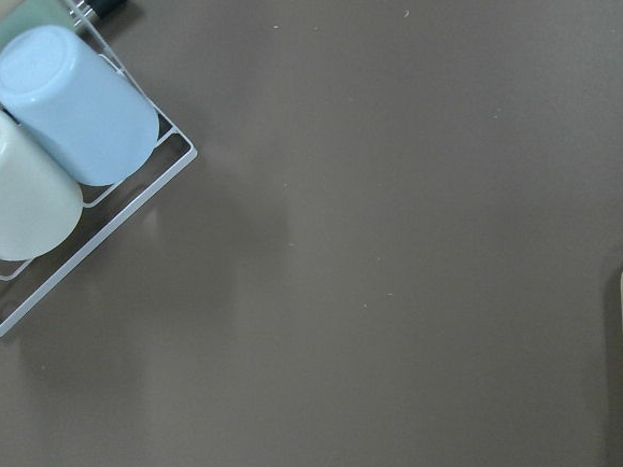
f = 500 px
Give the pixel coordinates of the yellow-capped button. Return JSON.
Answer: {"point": null}
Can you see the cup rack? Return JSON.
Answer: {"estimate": true}
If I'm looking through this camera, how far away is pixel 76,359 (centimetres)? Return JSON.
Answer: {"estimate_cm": 40.3}
